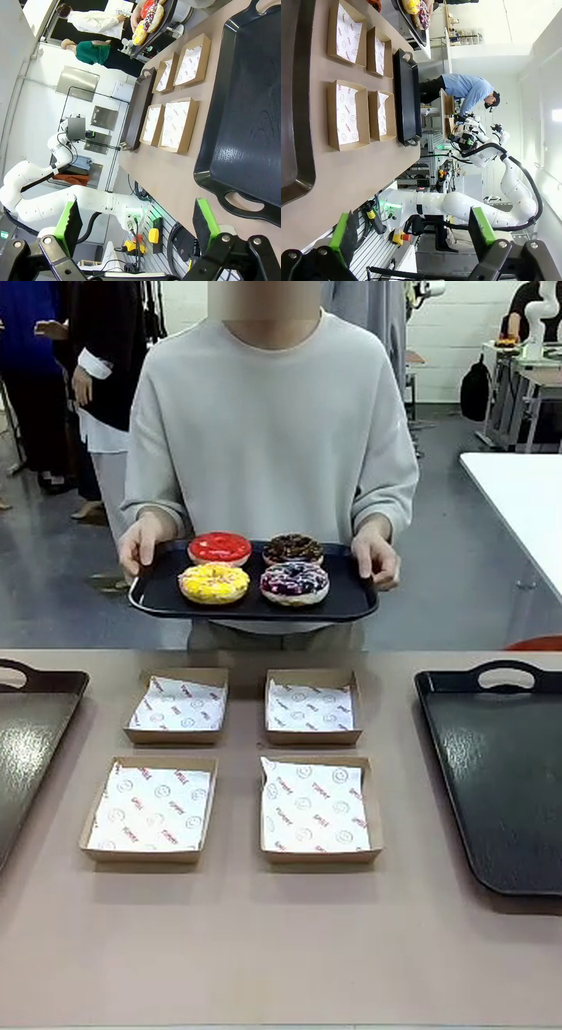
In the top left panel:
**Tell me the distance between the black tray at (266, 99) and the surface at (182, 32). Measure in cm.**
Approximately 305.0 centimetres.

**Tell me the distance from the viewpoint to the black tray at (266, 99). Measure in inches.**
12.0 inches from the camera.

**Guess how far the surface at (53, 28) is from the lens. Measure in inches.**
About 147.9 inches.

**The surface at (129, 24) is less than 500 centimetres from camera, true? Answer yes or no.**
Yes

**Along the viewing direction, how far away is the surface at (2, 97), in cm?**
293.4 centimetres.

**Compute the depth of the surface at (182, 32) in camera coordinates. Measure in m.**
Approximately 2.890 metres.

